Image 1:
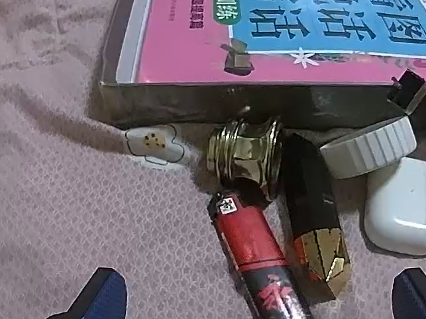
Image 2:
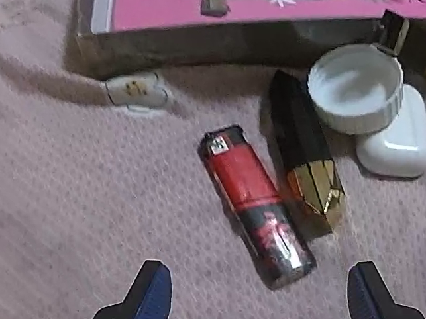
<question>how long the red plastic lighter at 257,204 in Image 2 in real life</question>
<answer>80 mm</answer>
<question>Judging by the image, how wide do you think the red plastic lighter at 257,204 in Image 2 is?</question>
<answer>24 mm</answer>
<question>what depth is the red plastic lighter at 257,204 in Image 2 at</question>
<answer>183 mm</answer>
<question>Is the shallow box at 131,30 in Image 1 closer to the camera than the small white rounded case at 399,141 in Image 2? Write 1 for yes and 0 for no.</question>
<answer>0</answer>
